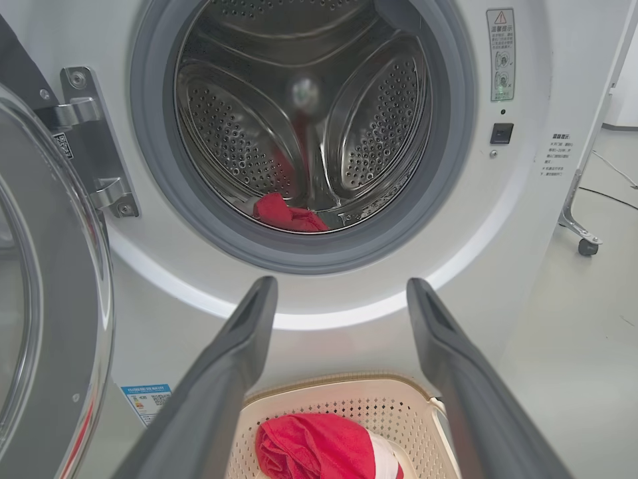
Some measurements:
Depth comparison of the surface at <220, 106> and the surface at <350, 223>: the farther is the surface at <220, 106>.
The surface at <24, 26> lies at roughly 25 cm from the camera.
From the viewpoint of this photo, the surface at <10, 372> is 21 cm away.
The distance from the camera to the surface at <276, 116> is 66 cm.
The distance from the surface at <559, 257> to the surface at <220, 106> is 103 cm.
